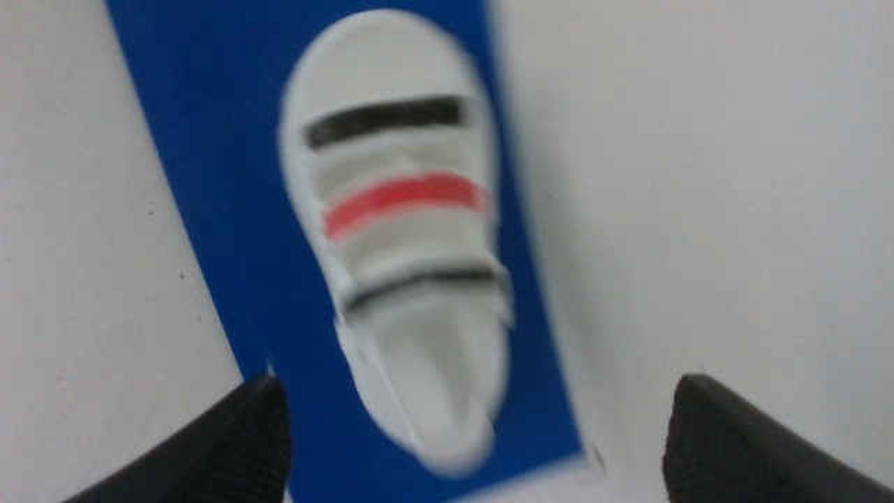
Counting only the direction the gripper points, the shoe near column 398, row 266 is ahead of the jaw tips by 6 cm.
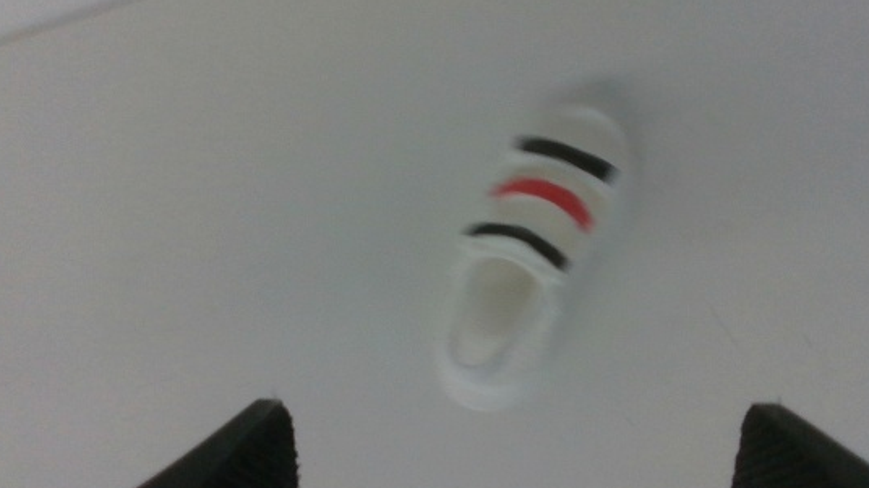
Counting only the direction the gripper points, the shoe near column 524, row 279 is ahead of the jaw tips by 17 cm.
